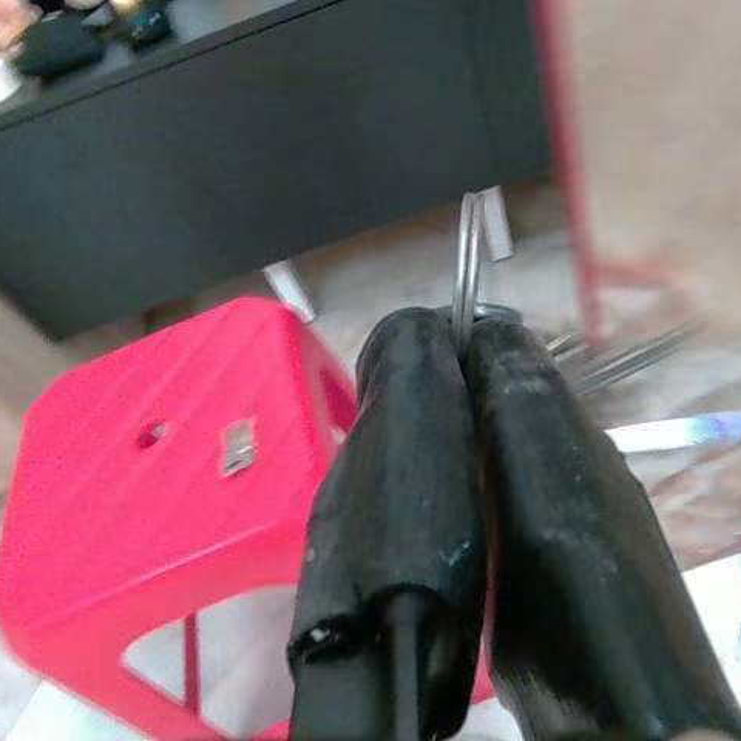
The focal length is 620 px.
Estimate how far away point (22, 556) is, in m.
0.447
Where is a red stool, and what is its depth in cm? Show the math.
Position in the image: (175, 459)
Edge pixels: (90, 700), (231, 301)
Apparent size = sqrt((231 - 90)**2 + (700 - 301)**2) = 423 px
True size ~ 34.2 cm
Depth = focal length * true size / apparent size = 620 * 34.2 / 423 = 50.1 cm
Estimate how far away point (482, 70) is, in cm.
85.4
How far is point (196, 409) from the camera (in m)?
0.500
